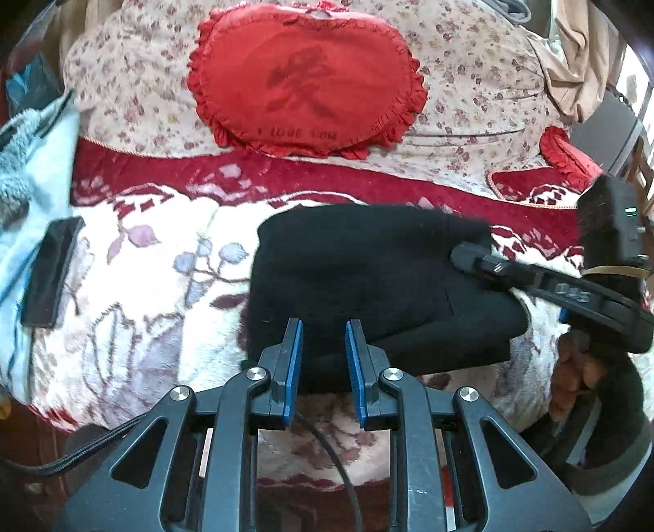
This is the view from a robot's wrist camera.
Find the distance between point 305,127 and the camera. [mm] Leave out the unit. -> 372
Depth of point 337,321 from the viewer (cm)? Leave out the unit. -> 14.8
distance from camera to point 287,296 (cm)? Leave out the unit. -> 16.2
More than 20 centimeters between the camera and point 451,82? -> yes
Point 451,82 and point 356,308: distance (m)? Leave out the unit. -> 0.639
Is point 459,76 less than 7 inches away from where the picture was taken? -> no
